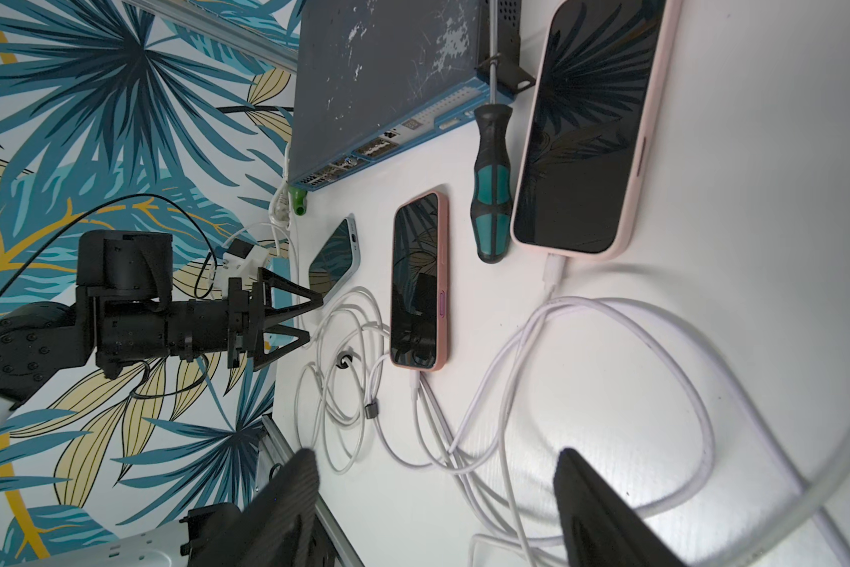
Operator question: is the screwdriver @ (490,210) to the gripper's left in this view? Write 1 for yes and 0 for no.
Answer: 0
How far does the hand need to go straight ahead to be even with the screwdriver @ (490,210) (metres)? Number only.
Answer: 0.161
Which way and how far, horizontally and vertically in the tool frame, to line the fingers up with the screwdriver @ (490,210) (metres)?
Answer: right by 0.036, then up by 0.021
